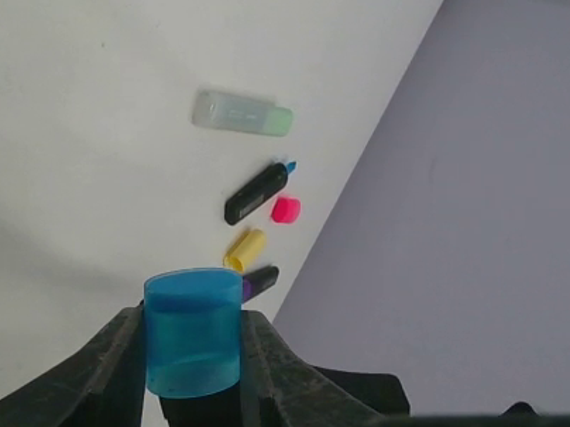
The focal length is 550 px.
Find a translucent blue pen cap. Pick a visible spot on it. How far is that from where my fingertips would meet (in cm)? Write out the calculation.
Where the fingertips would meet: pixel (192, 321), depth: about 14.9 cm
Translucent blue pen cap: pixel (192, 333), depth: about 13.9 cm
Forward = object depth - fingertip depth = 13.9 - 14.9 = -1.0 cm
Right of the fingertips: about 0.0 cm
Down from the fingertips: about 0.2 cm
Distance = sqrt(forward^2 + right^2 + down^2) = sqrt((-1.0)^2 + 0.0^2 + 0.2^2) = 1.0 cm
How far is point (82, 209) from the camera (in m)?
0.31
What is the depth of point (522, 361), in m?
0.65
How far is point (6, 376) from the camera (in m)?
0.32
